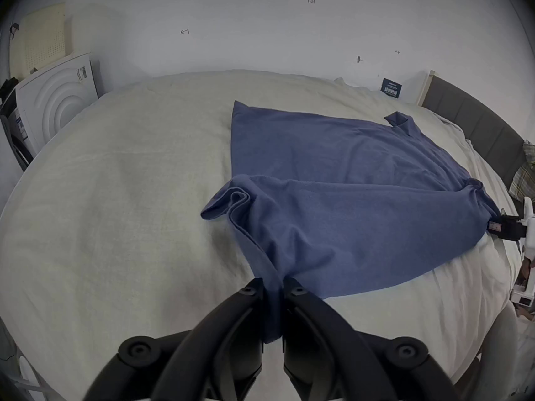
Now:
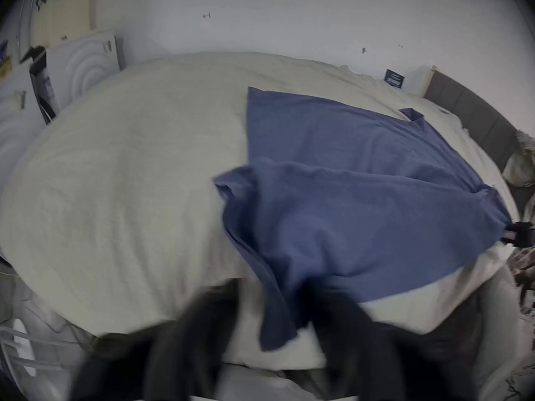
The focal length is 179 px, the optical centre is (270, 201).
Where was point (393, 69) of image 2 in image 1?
[390, 78]
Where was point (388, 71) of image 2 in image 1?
[385, 80]
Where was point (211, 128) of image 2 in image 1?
[168, 251]
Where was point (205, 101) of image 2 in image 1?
[162, 181]
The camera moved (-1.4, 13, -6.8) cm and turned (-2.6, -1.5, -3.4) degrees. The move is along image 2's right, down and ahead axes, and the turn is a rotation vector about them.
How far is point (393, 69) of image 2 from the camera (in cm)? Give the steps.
Same point in image 1: (390, 78)
Lens distortion: too large to triangulate
Estimated depth ~ 83.1 cm
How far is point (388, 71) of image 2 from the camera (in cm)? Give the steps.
Same point in image 1: (385, 80)
Lens distortion: too large to triangulate
Estimated depth ~ 85.0 cm
